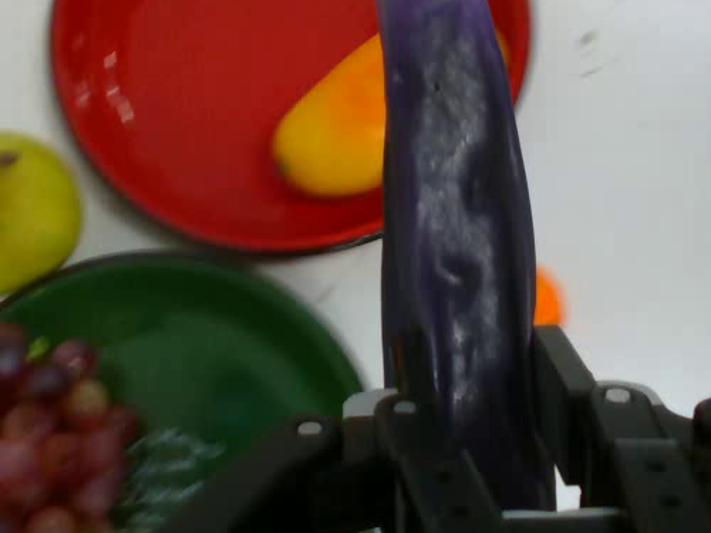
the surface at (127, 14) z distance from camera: 45.3 cm
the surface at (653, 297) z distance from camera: 43.5 cm
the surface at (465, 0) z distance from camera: 20.4 cm
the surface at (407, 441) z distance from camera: 13.3 cm
